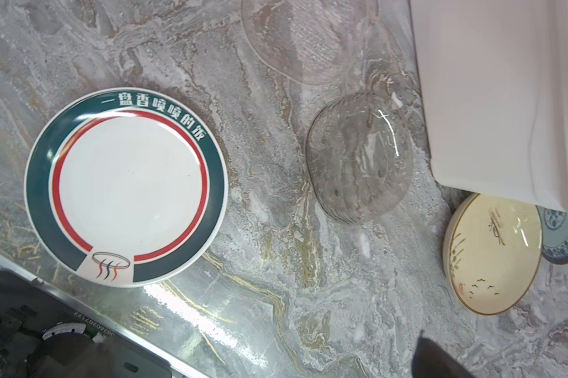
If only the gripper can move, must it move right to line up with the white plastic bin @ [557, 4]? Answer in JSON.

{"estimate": true}

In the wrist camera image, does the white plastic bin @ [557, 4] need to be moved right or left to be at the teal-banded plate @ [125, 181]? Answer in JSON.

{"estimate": "left"}

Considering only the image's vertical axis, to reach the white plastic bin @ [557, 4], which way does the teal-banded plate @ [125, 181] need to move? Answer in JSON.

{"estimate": "up"}

